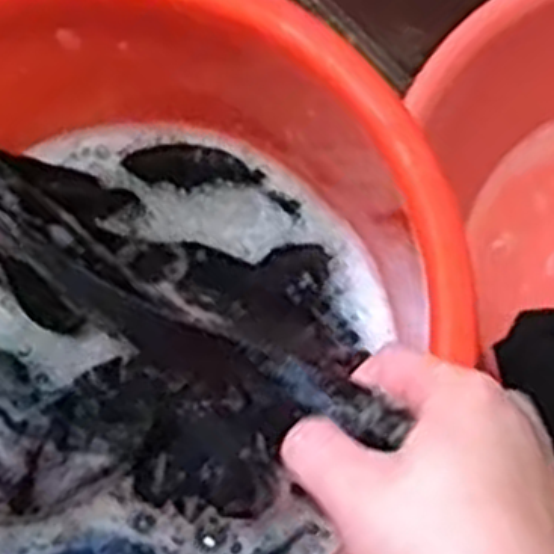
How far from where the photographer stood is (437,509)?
0.34m

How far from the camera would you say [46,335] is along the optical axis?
0.67m

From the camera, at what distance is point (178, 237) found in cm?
68.2

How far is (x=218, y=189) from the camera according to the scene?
0.68 meters

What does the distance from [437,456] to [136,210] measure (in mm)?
365

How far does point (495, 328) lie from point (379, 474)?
1.467 ft

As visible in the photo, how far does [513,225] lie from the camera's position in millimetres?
803

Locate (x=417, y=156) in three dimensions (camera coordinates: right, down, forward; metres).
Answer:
(0.062, -0.053, 0.514)

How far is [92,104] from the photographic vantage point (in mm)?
687

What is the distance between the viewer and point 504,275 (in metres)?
0.80

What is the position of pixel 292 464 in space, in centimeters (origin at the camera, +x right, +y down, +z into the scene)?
(0.5, 6.1, 38.0)

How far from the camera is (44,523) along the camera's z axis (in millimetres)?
655

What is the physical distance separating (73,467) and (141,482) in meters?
0.04

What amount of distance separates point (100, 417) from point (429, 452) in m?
0.31

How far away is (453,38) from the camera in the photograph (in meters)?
0.71

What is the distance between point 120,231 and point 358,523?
0.36 m

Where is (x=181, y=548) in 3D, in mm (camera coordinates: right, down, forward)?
(-52, 149, 643)

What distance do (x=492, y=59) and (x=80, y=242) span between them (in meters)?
0.37
